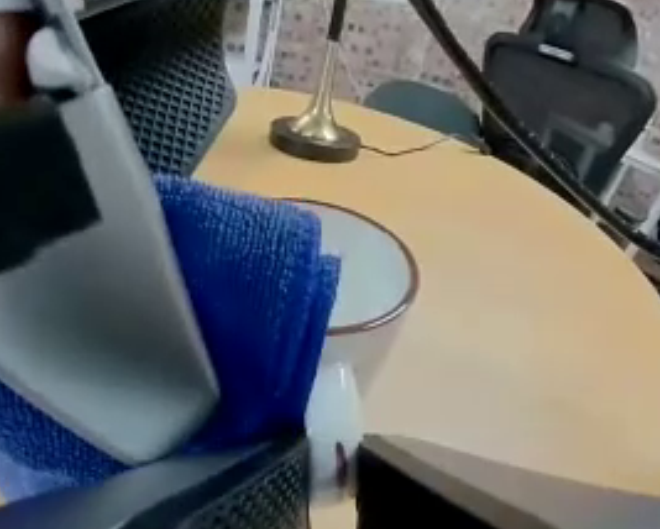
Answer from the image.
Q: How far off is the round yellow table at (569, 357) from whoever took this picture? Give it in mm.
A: 252
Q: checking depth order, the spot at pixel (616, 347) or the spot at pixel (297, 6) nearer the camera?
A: spot at pixel (616, 347)
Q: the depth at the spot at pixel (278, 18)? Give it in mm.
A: 1918
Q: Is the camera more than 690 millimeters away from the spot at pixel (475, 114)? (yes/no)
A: Yes
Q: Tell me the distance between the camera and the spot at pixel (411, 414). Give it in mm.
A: 193
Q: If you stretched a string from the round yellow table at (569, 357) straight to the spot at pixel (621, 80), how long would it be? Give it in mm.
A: 798
